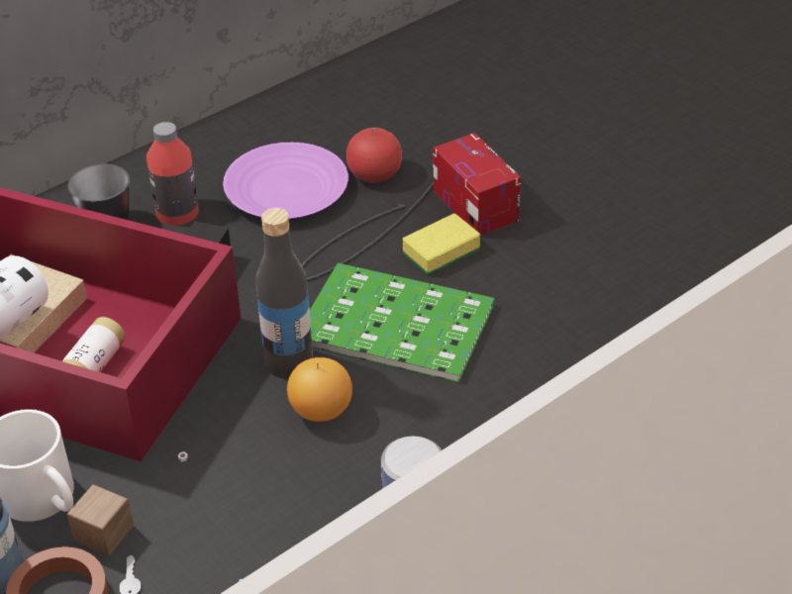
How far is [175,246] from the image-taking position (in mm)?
1787

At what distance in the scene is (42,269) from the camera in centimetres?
187.2

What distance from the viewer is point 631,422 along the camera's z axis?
147.8 cm

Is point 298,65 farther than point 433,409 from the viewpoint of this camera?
Yes

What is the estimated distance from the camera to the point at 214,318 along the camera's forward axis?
1768 millimetres

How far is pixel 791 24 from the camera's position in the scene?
234.3cm

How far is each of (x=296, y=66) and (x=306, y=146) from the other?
0.36m

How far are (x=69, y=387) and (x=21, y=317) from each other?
16.4 cm

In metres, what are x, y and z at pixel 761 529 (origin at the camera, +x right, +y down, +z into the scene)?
(0.480, 0.305, 1.896)

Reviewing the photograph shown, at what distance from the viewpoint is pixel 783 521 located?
193.5 centimetres

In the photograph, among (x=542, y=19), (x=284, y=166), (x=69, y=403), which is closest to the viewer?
(x=69, y=403)

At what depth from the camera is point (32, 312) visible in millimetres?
1770

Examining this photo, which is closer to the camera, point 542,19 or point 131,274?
point 131,274

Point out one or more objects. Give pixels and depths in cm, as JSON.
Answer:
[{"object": "book", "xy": [398, 322], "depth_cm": 181.8}, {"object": "cup", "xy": [102, 190], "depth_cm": 198.8}]

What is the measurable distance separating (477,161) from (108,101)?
0.60m

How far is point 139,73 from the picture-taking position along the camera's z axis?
2.20 metres

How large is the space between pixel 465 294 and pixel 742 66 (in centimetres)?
70.0

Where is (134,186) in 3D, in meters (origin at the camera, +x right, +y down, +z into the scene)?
(-0.373, -0.157, 2.058)
